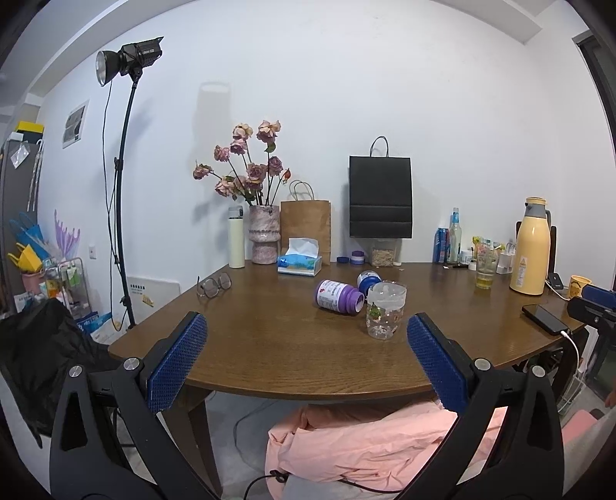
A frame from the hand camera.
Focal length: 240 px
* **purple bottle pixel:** (338, 297)
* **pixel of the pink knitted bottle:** no pink knitted bottle in view
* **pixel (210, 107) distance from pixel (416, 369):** 127.3 centimetres
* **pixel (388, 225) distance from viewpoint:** 87.9 centimetres
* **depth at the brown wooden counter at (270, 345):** 36.8 centimetres
